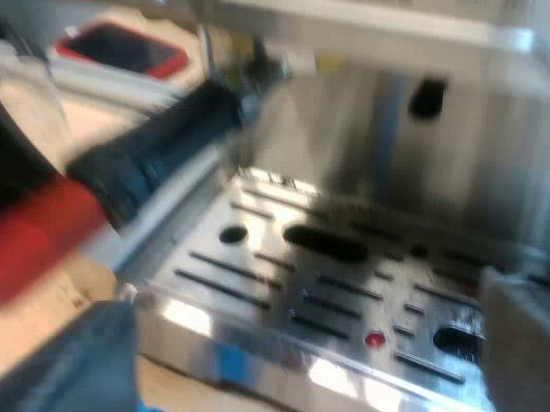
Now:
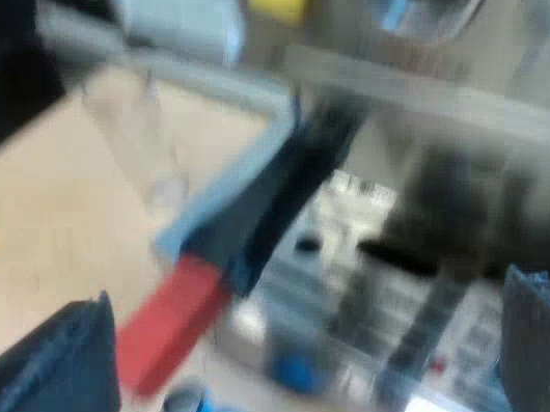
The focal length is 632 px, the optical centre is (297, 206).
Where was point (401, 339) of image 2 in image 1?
[335, 322]
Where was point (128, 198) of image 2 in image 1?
hidden
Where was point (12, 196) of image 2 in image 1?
out of view
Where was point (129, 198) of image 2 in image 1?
hidden
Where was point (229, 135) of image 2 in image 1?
hidden
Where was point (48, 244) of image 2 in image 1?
out of view
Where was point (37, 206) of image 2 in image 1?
out of view
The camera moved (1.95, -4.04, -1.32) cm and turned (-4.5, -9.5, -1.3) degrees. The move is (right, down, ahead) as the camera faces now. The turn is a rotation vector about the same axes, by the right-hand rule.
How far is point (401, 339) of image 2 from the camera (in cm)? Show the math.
Match in image 1: (335, 322)
Lens distortion: small
Corrected for the turn = (335, 322) rotated by (4.5, 9.5, 1.3) degrees = (439, 275)
Parallax in y = 275 - 339 = -64 px
Pixels from centre = 275 - 206 = 69 px
Depth = (focal length * move down - pixels from centre * move ahead) / parallax = (632 * (-4.04) - 69 * (-1.32)) / (-64) = (-2553.28 - (-91.08)) / (-64) = -2462.2 / (-64) = 38.5 cm
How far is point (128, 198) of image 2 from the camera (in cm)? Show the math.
Match in image 1: hidden, so can't triangulate
Depth by eye ≈ 58.2 cm
